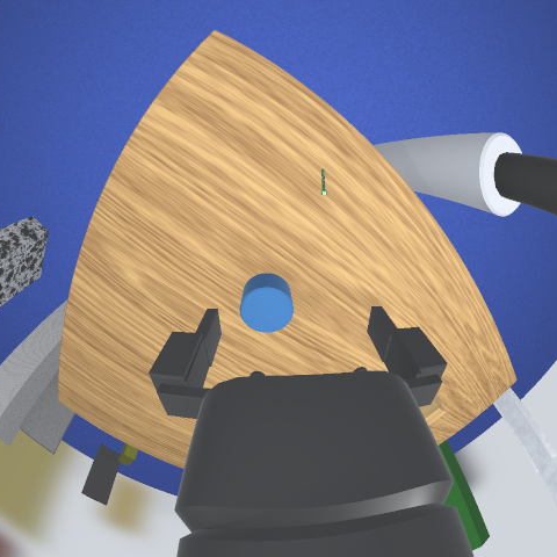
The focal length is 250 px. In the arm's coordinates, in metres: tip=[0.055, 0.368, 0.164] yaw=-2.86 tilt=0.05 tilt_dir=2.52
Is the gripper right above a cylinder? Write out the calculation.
Cylinder: at (266, 303)
Where the gripper would land: (286, 266)
Offset right in the picture ≈ -0.018 m
Offset up in the picture ≈ -0.020 m
Picture right, in the arm's axes = (cos(yaw), sin(yaw)) = (cos(-2.86), sin(-2.86)) = (-0.961, -0.278)
Picture up, in the arm's axes = (-sin(yaw), cos(yaw)) = (0.278, -0.961)
Move = offset right × picture right + offset up × picture up = -0.018 × (-0.961, -0.278) + (-0.020) × (0.278, -0.961) = (0.012, 0.024) m
Target = tip + move = (0.055, 0.368) + (0.012, 0.024) = (0.067, 0.392) m
Distance to move = √(0.012² + 0.024²) = 0.027 m
Lined up (within 0.02 m)? 0.027 ≥ 0.02, so no
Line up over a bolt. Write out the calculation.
Bolt: at (323, 183)
Where the gripper would land: (286, 266)
Offset right in the picture ≈ 0.029 m
Offset up in the picture ≈ 0.072 m
Picture right, in the arm's axes = (cos(yaw), sin(yaw)) = (cos(-2.86), sin(-2.86)) = (-0.961, -0.278)
Picture up, in the arm's axes = (-sin(yaw), cos(yaw)) = (0.278, -0.961)
Move = offset right × picture right + offset up × picture up = 0.029 × (-0.961, -0.278) + 0.072 × (0.278, -0.961) = (-0.008, -0.077) m
Target = tip + move = (0.055, 0.368) + (-0.008, -0.077) = (0.047, 0.291) m
Distance to move = √((-0.008)² + (-0.077)²) = 0.077 m
Lined up already (within 0.02 m)? 0.077 ≥ 0.02, so no
